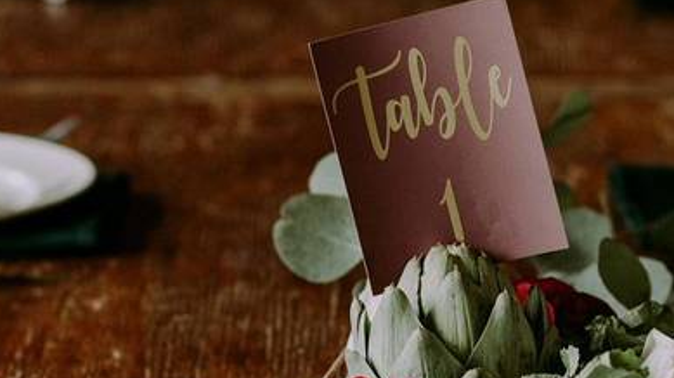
- I'm curious how wide the burgundy table number card at pixel (439,136) is. Reply in plain English.
- The width of the burgundy table number card at pixel (439,136) is 0.3 feet.
- Need depth of the burgundy table number card at pixel (439,136) from the camera. Reply in plain English.
- The camera's distance to the burgundy table number card at pixel (439,136) comes out to 5.2 feet.
